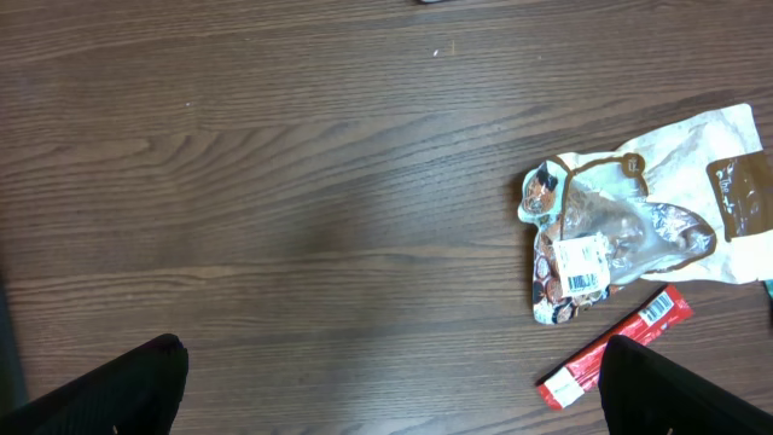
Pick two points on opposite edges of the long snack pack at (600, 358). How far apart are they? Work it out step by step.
True size ≈ 15.9 cm
Endpoints: (546, 400), (683, 297)
Size in the image = √((683 - 546)² + (400 - 297)²) = 171 px
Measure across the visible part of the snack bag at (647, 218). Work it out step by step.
True size ≈ 13.1 cm
Endpoints: (631, 141), (660, 279)
Size in the image = √((660 - 631)² + (279 - 141)²) = 141 px
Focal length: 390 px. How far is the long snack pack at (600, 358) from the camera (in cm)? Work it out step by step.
Depth = focal length × true size / size in the image = 390 × 15.9 / 171 = 36.3 cm
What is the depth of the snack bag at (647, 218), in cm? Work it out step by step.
Depth = focal length × true size / size in the image = 390 × 13.1 / 141 = 36.2 cm
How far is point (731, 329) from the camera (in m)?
0.369
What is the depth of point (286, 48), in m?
0.361
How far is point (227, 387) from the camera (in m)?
0.370
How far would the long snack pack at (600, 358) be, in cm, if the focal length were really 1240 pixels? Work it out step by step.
Depth = focal length × true size / size in the image = 1240 × 15.9 / 171 = 115.3 cm
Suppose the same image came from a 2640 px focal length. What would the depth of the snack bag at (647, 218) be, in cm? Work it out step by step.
Depth = focal length × true size / size in the image = 2640 × 13.1 / 141 = 245.3 cm
